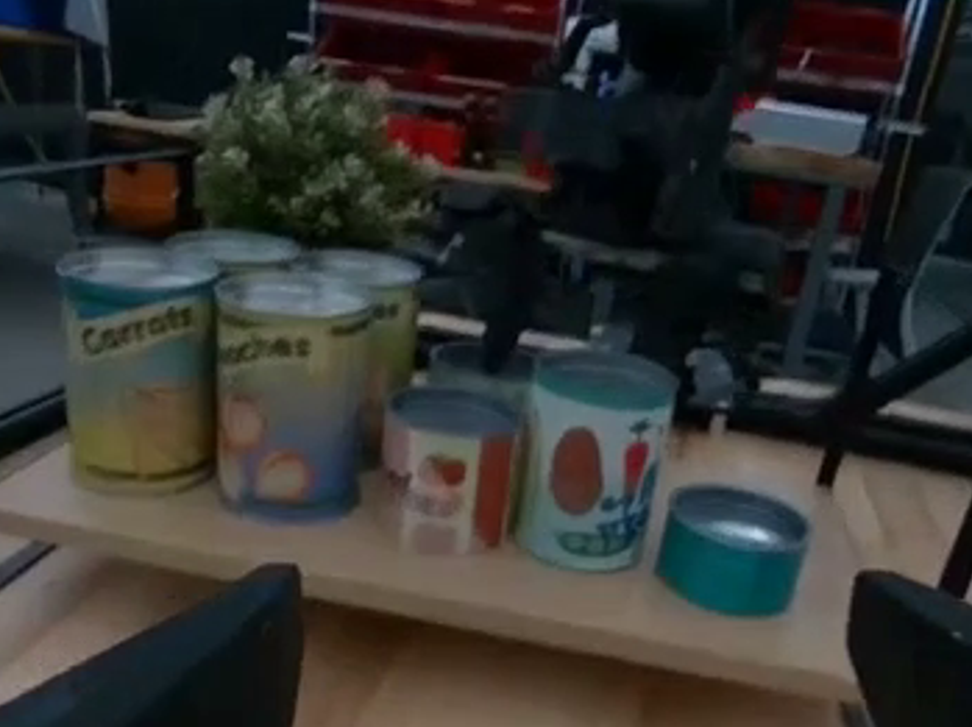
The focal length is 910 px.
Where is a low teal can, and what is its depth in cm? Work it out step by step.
Pixel: (736, 533)
Endpoints: (663, 534), (801, 569)
Span in pixels = √((801 − 663)² + (569 − 534)²) = 142 px
Actual span ≈ 5.9 cm
Depth = focal length × actual span / span in pixels = 910 × 5.9 / 142 = 37.8 cm
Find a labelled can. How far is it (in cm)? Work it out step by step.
Pixel: (296, 313)
Endpoints: (293, 271), (293, 519)
Span in pixels = 519 − 271 = 248 px
Actual span ≈ 11.0 cm
Depth = focal length × actual span / span in pixels = 910 × 11.0 / 248 = 40.4 cm
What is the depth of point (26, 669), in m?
0.352
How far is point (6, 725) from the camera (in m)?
0.066
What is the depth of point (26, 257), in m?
3.867
